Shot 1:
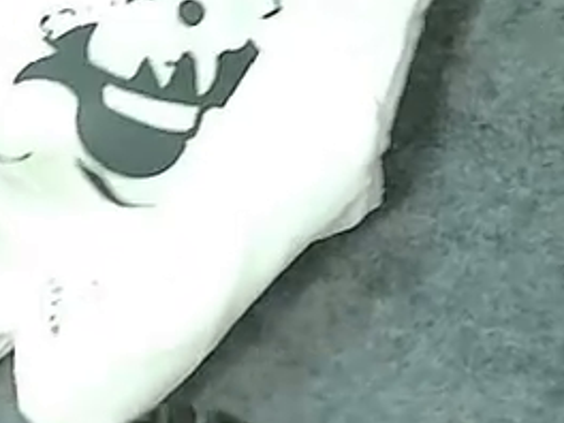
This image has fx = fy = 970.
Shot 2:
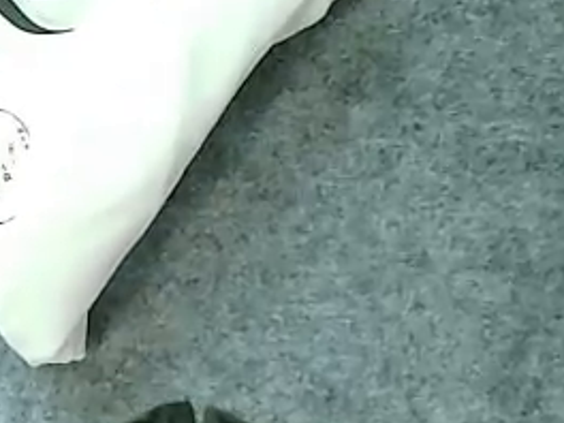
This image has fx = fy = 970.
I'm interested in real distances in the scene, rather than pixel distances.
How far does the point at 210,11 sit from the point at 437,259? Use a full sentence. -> The 3D distance between the point at 437,259 and the point at 210,11 comes to 0.073m.
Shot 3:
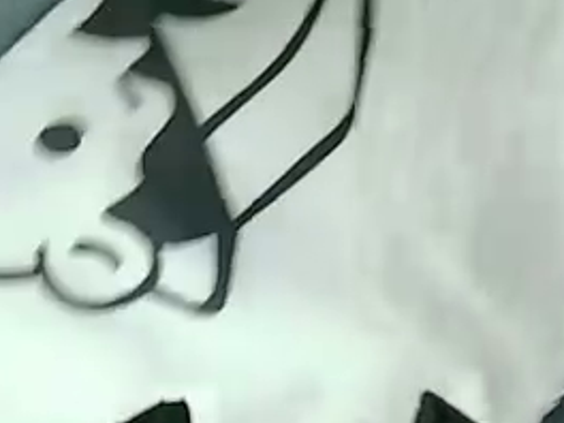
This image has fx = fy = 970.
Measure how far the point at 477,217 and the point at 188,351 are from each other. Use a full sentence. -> The point at 188,351 lies at a distance from the point at 477,217 of about 0.066m.
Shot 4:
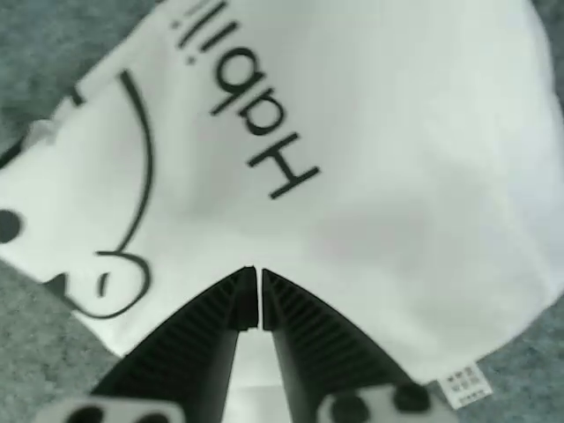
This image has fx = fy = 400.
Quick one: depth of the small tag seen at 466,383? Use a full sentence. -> Seen from the camera, the small tag seen at 466,383 lies at a depth of 0.171m.
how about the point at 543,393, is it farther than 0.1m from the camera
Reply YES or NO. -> YES.
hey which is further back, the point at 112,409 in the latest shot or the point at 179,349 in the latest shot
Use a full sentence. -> Between the point at 112,409 in the latest shot and the point at 179,349 in the latest shot, the object deeper in the scene is the point at 179,349 in the latest shot.
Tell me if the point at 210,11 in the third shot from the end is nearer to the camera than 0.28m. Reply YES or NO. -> YES.
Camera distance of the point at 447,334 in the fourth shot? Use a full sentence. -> The distance from the camera to the point at 447,334 in the fourth shot is 0.164m.
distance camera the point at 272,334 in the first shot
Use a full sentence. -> The depth of the point at 272,334 in the first shot is 0.269m.
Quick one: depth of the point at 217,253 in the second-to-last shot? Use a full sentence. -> Seen from the camera, the point at 217,253 in the second-to-last shot lies at a depth of 0.204m.
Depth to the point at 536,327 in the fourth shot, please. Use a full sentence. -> The point at 536,327 in the fourth shot is at a depth of 0.158m.
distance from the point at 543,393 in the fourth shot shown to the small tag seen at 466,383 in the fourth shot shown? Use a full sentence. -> The real-world distance between the point at 543,393 in the fourth shot shown and the small tag seen at 466,383 in the fourth shot shown is approximately 0.037m.
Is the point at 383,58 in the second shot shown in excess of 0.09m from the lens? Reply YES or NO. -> YES.
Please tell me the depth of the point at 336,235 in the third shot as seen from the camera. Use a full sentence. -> The camera sees the point at 336,235 in the third shot at a depth of 0.203m.
